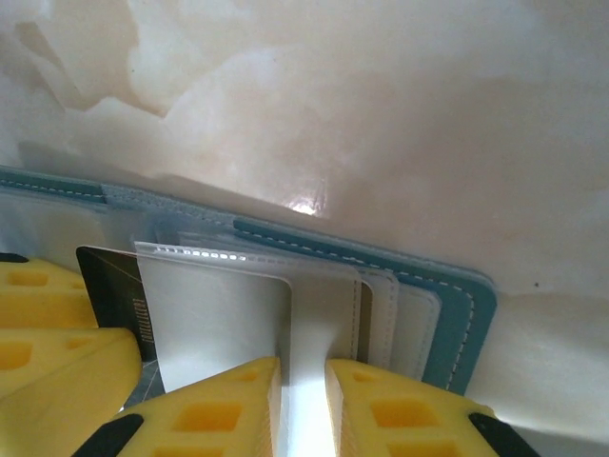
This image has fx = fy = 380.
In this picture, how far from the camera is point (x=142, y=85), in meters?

0.084 metres from the camera.

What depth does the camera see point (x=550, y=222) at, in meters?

I'd say 0.062 metres.

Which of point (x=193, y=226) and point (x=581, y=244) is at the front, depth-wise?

Point (x=581, y=244) is closest.

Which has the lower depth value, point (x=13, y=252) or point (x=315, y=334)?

Point (x=315, y=334) is closer to the camera.

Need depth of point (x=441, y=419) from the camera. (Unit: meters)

The camera is 0.062 metres from point (x=441, y=419).

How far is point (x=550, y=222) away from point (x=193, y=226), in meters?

They're about 0.076 metres apart.

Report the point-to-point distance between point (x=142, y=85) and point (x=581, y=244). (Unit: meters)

Approximately 0.093 metres.

